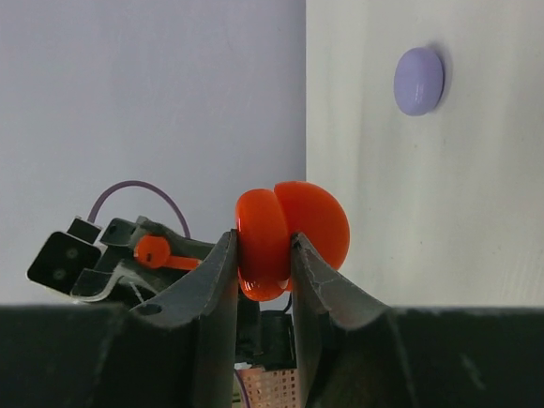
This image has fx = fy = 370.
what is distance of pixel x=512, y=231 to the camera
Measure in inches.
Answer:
Approx. 8.0 in
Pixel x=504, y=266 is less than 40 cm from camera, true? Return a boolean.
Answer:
True
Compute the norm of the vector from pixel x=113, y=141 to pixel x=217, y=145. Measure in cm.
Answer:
Approx. 20.9 cm
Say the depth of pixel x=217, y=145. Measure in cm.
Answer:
Approx. 77.1 cm
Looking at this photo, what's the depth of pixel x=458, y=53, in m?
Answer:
Approx. 0.237 m
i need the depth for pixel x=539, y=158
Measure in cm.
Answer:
Approx. 18.0 cm
